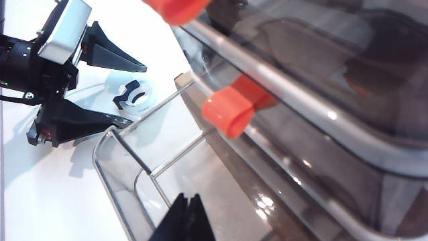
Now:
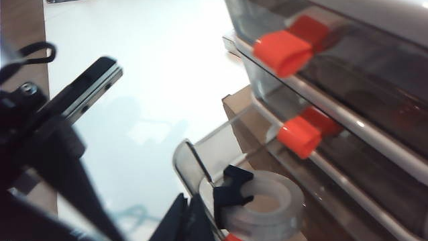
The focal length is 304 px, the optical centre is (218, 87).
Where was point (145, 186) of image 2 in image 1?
[100, 182]
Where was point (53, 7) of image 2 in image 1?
out of view
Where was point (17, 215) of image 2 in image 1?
out of view
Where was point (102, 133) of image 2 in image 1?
hidden
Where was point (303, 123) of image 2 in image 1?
[233, 95]
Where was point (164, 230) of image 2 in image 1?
on the gripper
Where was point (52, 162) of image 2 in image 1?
out of view
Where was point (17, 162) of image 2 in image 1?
out of view
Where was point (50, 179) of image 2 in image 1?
out of view
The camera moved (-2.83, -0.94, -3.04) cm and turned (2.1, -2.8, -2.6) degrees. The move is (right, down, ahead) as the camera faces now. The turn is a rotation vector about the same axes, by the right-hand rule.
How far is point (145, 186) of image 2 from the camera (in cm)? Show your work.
Same point in image 1: (100, 182)
Lens distortion: small
With the camera's turn undone = (100, 182) rotated by (-2.1, 2.8, 2.6) degrees = (111, 187)
Disparity in x = 111 - 145 = -34 px
Pixels from centre = 111 - 218 = -107 px
Depth = (focal length × move right - pixels from centre × move ahead) / disparity = (304 × (-2.83) - (-107) × (-3.04)) / (-34) = (-860.32 - 325.28) / (-34) = -1185.6 / (-34) = 34.9 cm
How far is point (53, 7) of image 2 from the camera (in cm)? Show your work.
Same point in image 1: out of view, so can't triangulate
Depth by eye ≈ 92.3 cm
